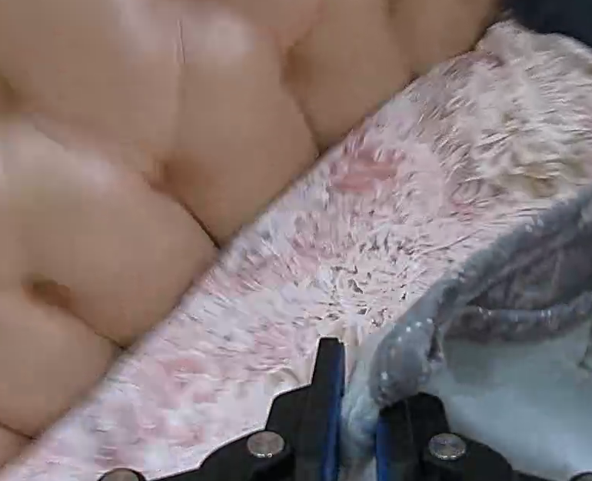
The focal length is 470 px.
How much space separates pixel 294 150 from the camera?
0.410 m

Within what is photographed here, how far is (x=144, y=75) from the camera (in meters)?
0.285

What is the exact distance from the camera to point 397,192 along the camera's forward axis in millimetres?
397

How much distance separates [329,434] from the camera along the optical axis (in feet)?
0.273

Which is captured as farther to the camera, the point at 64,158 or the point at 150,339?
the point at 150,339

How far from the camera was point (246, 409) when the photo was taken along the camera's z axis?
12.47 inches

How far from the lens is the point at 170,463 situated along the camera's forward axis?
314mm

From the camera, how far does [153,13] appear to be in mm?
266

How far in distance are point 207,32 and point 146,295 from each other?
0.206 metres

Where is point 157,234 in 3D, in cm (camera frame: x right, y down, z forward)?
(-10.6, -0.5, 35.3)

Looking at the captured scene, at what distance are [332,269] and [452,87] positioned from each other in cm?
25.1

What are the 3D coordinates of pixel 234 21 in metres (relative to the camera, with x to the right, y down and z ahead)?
(-0.047, -0.152, 0.306)

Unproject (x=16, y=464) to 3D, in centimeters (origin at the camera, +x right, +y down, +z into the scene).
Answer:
(-26.2, 20.0, 34.4)

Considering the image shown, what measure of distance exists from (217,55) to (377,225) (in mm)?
183

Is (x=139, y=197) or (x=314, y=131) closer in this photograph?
(x=139, y=197)

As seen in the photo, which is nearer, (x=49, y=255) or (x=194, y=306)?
(x=49, y=255)

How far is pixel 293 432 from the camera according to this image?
0.277 ft

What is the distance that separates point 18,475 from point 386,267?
0.374 metres

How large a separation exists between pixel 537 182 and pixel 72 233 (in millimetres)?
361

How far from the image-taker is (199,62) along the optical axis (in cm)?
30.6

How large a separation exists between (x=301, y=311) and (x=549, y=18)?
0.432 meters
